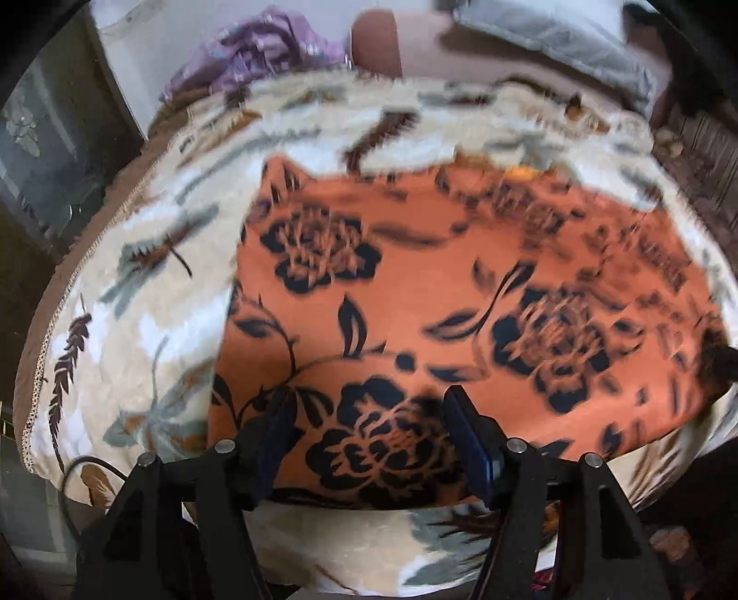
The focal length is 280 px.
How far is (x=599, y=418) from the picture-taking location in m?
0.10

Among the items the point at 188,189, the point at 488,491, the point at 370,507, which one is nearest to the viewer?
the point at 488,491

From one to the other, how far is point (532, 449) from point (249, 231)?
0.20 meters

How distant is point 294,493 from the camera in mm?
111

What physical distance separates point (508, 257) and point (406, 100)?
394 millimetres

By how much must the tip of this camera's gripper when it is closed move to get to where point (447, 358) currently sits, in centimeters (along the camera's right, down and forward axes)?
(4.2, -1.3, 1.1)

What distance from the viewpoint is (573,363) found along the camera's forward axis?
12.2 centimetres

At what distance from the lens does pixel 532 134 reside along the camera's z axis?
31.1cm

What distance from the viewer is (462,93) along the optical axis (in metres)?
0.39

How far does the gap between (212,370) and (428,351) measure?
0.13 metres

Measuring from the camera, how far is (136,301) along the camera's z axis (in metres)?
0.19

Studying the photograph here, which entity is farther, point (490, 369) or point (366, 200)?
point (366, 200)

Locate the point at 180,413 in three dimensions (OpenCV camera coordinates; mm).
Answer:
(-121, 62, 146)

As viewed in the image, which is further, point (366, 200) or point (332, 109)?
point (332, 109)

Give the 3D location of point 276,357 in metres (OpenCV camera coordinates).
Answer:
(-0.047, 0.020, 0.140)

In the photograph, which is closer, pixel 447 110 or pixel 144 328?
pixel 144 328

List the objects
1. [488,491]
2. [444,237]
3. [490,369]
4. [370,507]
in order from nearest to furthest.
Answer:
[488,491]
[370,507]
[490,369]
[444,237]

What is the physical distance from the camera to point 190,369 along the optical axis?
0.530 ft

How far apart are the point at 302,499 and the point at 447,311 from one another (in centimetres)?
12.2

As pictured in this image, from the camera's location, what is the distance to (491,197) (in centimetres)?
20.6

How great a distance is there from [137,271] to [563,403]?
0.35 metres

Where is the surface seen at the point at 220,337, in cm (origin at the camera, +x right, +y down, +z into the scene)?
(-9.9, 1.3, 17.2)

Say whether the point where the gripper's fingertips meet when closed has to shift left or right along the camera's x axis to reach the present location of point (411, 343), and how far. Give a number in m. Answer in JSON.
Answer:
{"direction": "right", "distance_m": 0.023}

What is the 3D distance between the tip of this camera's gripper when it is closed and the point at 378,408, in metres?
0.01

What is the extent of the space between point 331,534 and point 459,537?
0.07 meters

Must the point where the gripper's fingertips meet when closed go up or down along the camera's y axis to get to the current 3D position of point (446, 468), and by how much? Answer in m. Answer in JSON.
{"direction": "down", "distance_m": 0.032}

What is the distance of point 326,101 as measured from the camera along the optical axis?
0.38m
